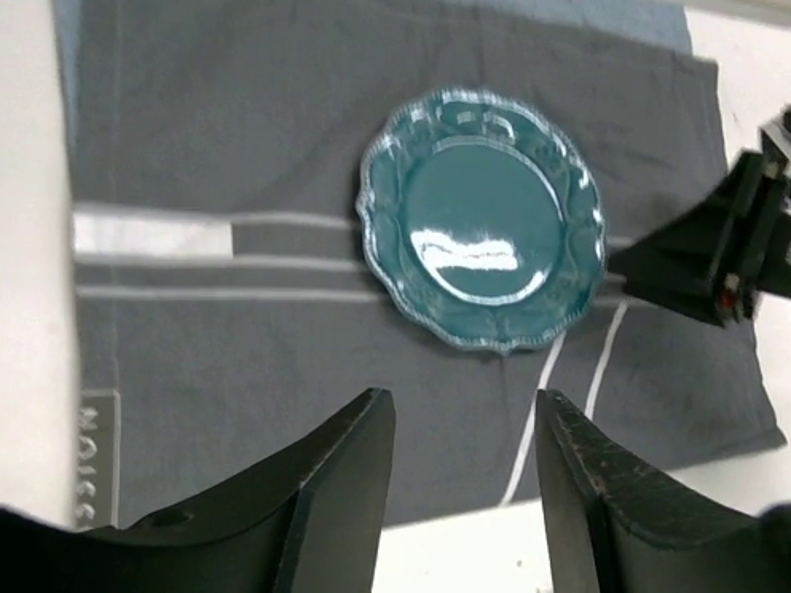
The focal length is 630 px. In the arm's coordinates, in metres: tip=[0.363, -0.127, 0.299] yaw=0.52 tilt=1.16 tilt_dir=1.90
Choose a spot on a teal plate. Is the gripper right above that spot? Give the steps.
Teal plate: at (477, 204)
Where the gripper would land: (298, 447)
Gap right in the picture ≈ 0.121 m
Gap up in the picture ≈ 0.185 m
Picture right, in the arm's axes = (cos(yaw), sin(yaw)) = (cos(0.52), sin(0.52)) = (0.868, 0.497)
Picture up, in the arm's axes = (-sin(yaw), cos(yaw)) = (-0.497, 0.868)
Move = gap right × picture right + gap up × picture up = 0.121 × (0.868, 0.497) + 0.185 × (-0.497, 0.868) = (0.013, 0.221) m
Target = tip + move = (0.363, -0.127) + (0.013, 0.221) = (0.376, 0.094) m
Distance to move = √(0.013² + 0.221²) = 0.221 m
Lined up (within 0.02 m)? 0.221 ≥ 0.02, so no
